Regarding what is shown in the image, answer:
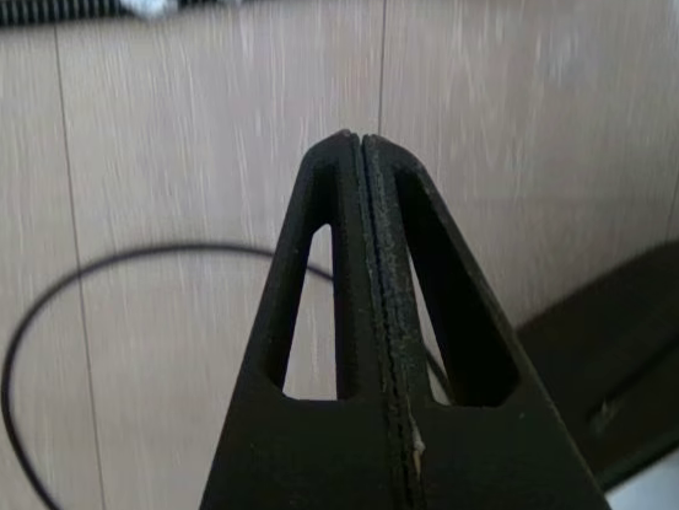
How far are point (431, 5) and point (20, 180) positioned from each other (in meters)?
0.258

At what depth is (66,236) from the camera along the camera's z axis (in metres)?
0.479

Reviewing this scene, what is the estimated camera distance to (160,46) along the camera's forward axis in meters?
0.432

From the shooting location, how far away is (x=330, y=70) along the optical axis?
445 millimetres

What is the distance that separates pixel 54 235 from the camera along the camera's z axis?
47.8 cm

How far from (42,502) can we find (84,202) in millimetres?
239

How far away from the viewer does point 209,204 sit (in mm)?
478

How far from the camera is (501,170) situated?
0.488m

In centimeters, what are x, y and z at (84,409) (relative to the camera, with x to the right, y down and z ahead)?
(-17.4, 10.4, 53.9)

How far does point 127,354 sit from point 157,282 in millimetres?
59

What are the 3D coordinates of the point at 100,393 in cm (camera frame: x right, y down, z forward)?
(-16.1, 9.2, 53.3)

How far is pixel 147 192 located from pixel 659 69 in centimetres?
31.0

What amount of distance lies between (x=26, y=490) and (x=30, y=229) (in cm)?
20.7

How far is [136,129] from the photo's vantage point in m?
0.454

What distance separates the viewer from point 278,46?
17.17 inches

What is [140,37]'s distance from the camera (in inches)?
16.89

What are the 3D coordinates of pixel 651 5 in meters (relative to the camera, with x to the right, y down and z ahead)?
(0.174, -0.140, 0.446)

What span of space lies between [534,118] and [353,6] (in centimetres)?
12.9
